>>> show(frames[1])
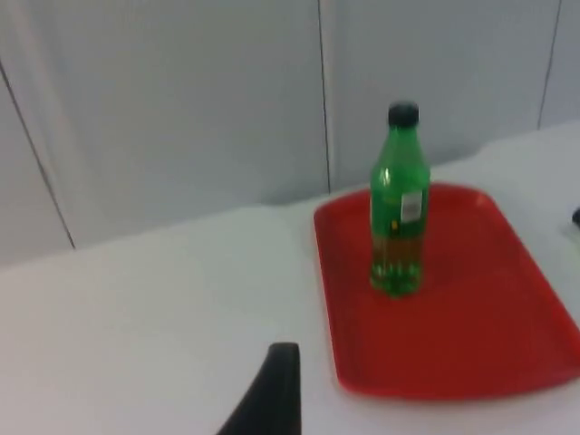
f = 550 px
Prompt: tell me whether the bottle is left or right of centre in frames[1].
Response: right

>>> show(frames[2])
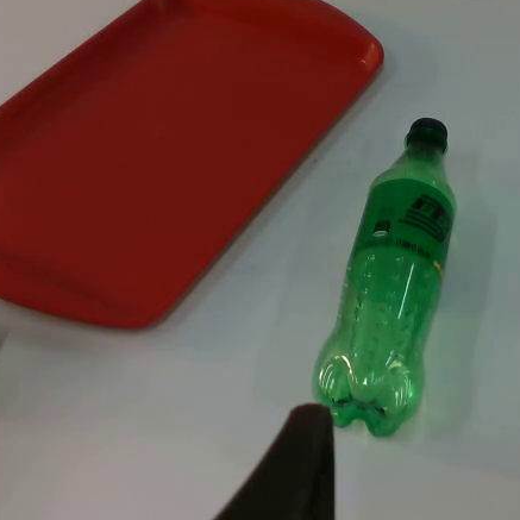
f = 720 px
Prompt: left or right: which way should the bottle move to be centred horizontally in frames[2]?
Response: left

